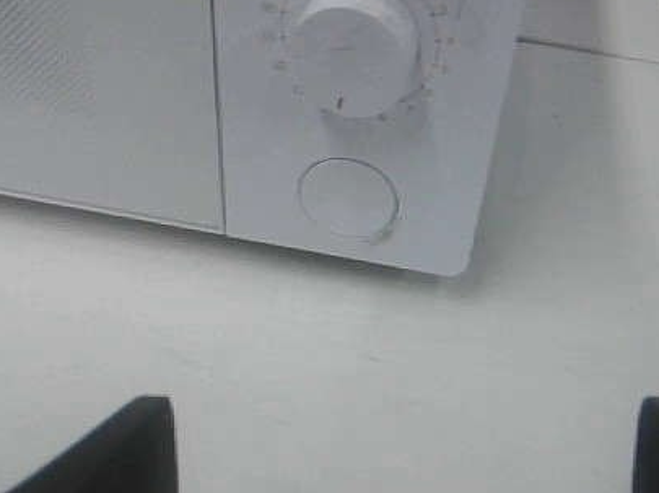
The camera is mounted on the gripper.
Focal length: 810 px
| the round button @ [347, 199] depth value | 28.8 centimetres |
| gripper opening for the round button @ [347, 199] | 3.6 centimetres |
